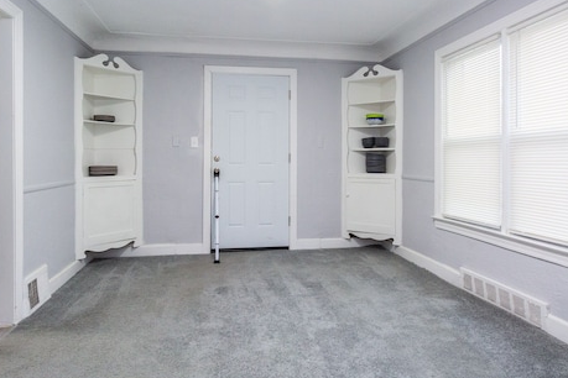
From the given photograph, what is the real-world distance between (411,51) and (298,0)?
1434 millimetres

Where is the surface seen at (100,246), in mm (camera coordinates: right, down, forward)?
(-1771, 550, 3778)

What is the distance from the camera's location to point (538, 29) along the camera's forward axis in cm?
242

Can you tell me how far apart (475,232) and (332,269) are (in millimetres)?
1296

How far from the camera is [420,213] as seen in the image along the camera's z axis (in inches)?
150

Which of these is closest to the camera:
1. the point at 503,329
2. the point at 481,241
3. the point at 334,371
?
the point at 334,371

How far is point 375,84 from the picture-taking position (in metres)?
4.44

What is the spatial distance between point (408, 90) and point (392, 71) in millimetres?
319

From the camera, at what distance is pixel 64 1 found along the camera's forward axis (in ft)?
9.74

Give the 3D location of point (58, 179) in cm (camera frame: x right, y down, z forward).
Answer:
(-185, -8, 318)

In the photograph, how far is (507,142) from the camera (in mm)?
2706

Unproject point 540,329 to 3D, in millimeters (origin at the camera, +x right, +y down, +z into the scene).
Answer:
(1547, 843, 2434)

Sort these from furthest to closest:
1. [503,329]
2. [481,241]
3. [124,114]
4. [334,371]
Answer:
[124,114]
[481,241]
[503,329]
[334,371]

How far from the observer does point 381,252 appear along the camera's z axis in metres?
4.33

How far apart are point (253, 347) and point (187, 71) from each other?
3033 mm

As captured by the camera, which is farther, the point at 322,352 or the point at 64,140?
the point at 64,140

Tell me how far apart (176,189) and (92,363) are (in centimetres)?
236

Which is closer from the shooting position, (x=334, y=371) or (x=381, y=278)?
(x=334, y=371)

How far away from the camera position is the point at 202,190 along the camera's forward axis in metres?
4.27

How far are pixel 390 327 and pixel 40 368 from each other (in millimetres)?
1947

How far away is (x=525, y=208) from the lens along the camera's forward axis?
2.60 meters

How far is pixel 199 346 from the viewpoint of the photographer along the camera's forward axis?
2.23 metres

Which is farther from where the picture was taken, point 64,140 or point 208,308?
point 64,140
